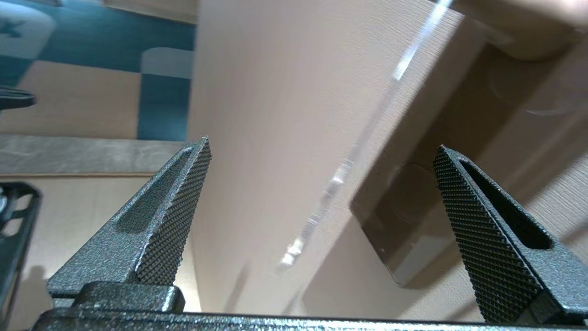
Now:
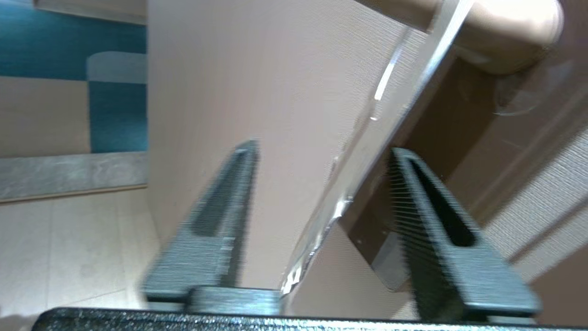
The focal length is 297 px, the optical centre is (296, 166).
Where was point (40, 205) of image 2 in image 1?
[88, 182]
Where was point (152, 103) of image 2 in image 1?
[194, 96]
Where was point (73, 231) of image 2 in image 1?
[113, 209]
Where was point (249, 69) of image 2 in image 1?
[284, 62]
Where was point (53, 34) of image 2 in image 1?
[116, 29]
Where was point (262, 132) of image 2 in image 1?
[291, 123]
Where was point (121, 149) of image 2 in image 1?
[163, 138]
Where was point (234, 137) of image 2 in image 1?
[265, 128]
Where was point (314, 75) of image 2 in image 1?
[345, 67]
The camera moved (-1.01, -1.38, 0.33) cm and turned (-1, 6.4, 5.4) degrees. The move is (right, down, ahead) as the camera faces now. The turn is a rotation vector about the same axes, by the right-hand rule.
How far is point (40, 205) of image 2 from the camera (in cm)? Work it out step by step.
Same point in image 1: (88, 182)
Lens distortion: small
Corrected for the turn = (88, 182) rotated by (1, -6.4, -5.4) degrees = (37, 201)
Shift in y = 201 - 205 = -4 px, too small to triangulate
Depth ≈ 103.3 cm
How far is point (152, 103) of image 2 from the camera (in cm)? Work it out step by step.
Same point in image 1: (194, 96)
Lens distortion: small
Corrected for the turn = (194, 96) rotated by (1, -6.4, -5.4) degrees = (148, 99)
Shift in x = 148 - 152 = -4 px, too small to triangulate
Depth ≈ 90.0 cm
